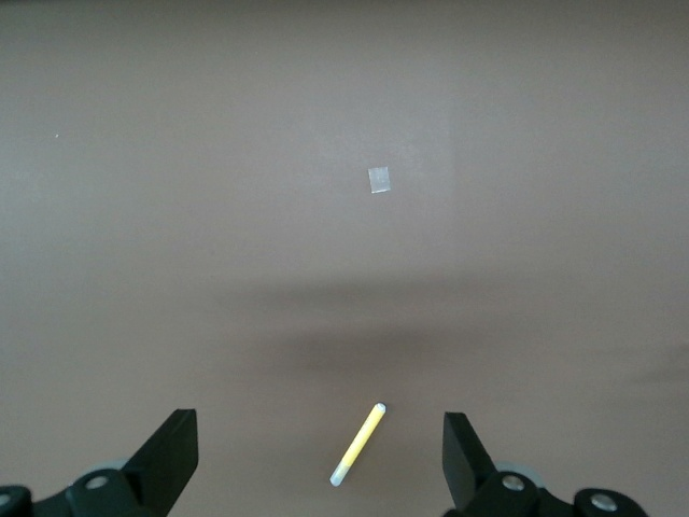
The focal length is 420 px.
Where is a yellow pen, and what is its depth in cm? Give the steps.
Position in the image: (357, 444)
Edges: (332, 484), (383, 403)
Apparent span = √((383 − 332)² + (484 − 403)²) = 96 px
True span ≈ 13.6 cm
Depth = focal length × true span / apparent span = 420 × 13.6 / 96 = 59.5 cm
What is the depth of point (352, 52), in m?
0.50
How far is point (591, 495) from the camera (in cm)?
9.8
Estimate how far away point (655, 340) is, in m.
0.52
